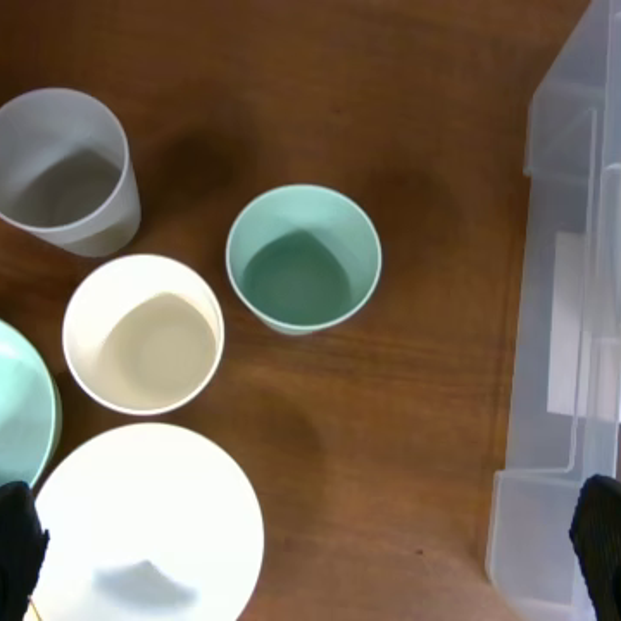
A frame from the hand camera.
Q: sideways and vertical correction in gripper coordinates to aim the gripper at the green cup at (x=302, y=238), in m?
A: 0.007 to the left; 0.041 down
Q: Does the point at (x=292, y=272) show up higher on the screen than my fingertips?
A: yes
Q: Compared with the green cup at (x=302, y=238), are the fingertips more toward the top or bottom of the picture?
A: bottom
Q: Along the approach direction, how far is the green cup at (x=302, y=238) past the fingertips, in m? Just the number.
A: 0.263
